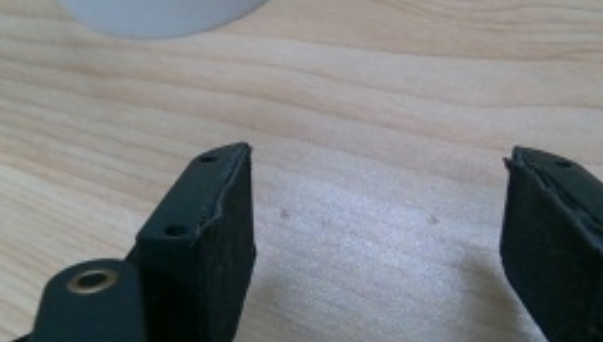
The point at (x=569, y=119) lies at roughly 12.8 cm from the camera.
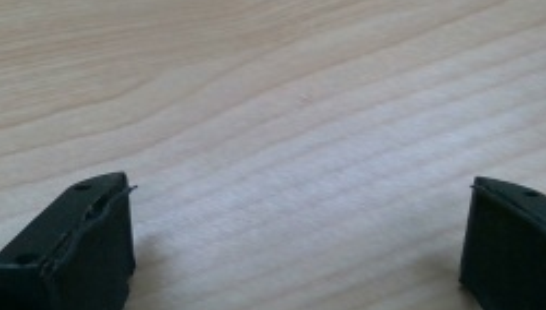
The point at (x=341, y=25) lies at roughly 14.3 cm from the camera.
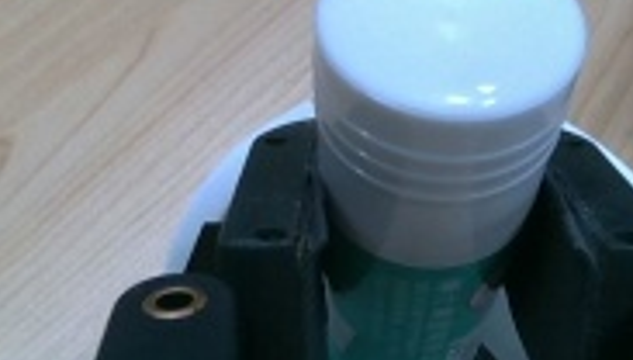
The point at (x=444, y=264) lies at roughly 8.7 cm from the camera.
